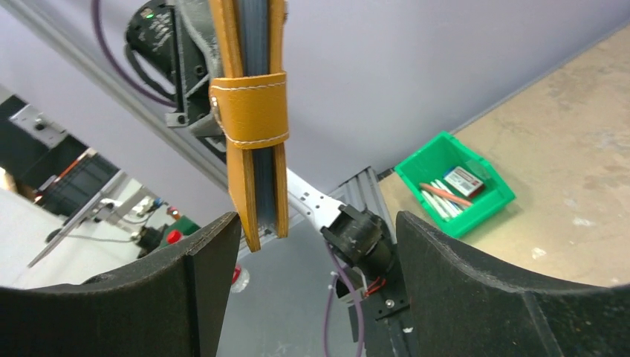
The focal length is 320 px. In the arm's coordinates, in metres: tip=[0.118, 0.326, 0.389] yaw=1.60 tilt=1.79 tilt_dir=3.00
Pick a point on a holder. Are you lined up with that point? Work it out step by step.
Holder: at (257, 112)
Where the gripper would land if lowered straight down: below the picture
Offset right in the picture ≈ 0.022 m
Offset up in the picture ≈ -0.021 m, ignoring height (the point only appears above the landing spot because of the viewpoint)
Picture right, in the arm's axes = (cos(yaw), sin(yaw)) = (cos(1.60), sin(1.60)) = (-0.029, 1.000)
Picture up, in the arm's axes = (-sin(yaw), cos(yaw)) = (-1.000, -0.029)
Move = offset right × picture right + offset up × picture up = 0.022 × (-0.029, 1.000) + (-0.021) × (-1.000, -0.029) = (0.020, 0.023) m
Target = tip + move = (0.118, 0.326) + (0.020, 0.023) = (0.138, 0.349) m
Distance to move = √(0.020² + 0.023²) = 0.030 m
Lined up (within 0.02 m)? 0.030 ≥ 0.02, so no
